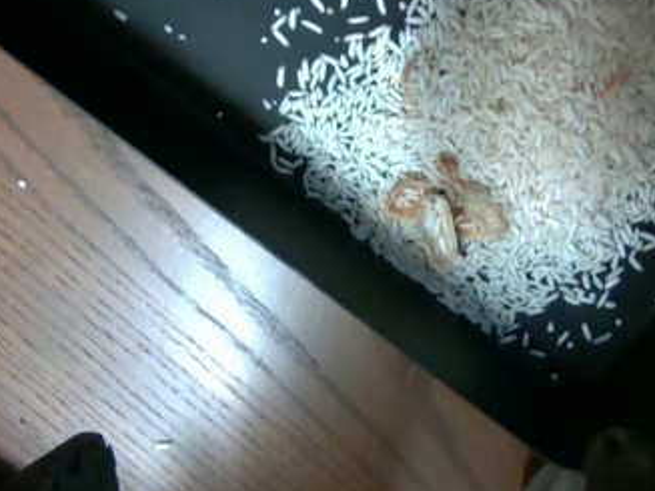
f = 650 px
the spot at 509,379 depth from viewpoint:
0.23 m
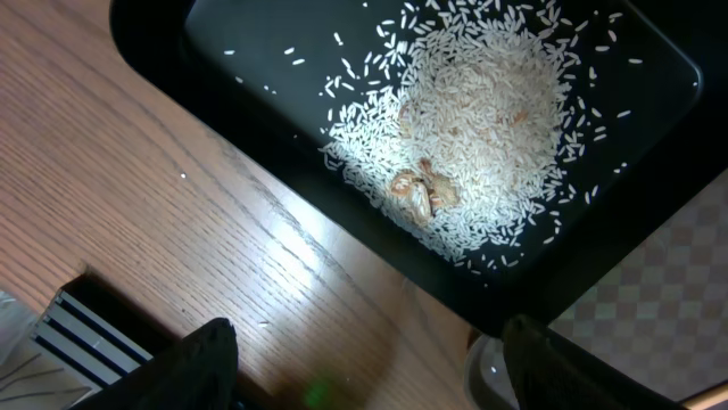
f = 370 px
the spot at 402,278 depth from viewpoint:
0.25 m
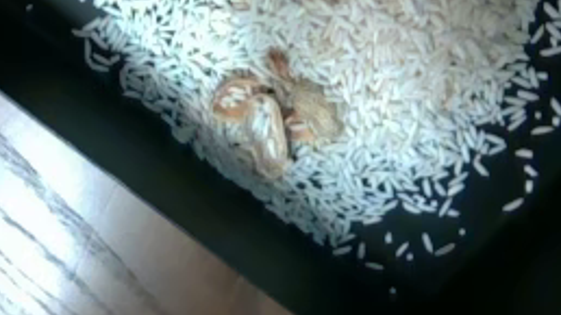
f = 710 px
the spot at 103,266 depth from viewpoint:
0.24 m
